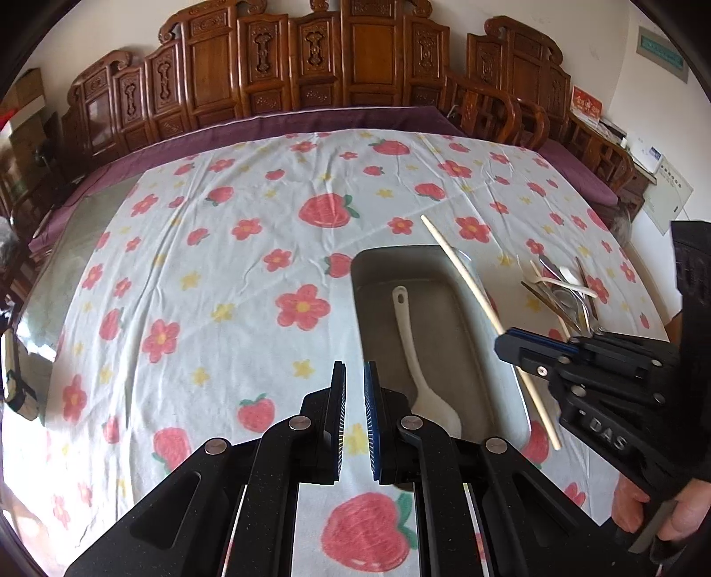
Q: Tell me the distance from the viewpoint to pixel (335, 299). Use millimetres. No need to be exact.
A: approximately 286 mm
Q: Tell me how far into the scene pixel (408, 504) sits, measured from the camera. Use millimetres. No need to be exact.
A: approximately 178 mm
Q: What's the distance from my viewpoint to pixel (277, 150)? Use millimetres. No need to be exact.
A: approximately 477 mm
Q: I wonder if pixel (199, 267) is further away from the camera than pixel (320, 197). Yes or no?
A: no
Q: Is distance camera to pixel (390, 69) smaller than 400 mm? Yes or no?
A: no
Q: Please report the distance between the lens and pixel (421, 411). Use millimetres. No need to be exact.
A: approximately 205 mm
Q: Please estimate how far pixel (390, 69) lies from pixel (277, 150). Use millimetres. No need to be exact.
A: approximately 844 mm
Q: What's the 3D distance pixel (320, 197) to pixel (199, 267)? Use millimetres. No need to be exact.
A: approximately 199 mm
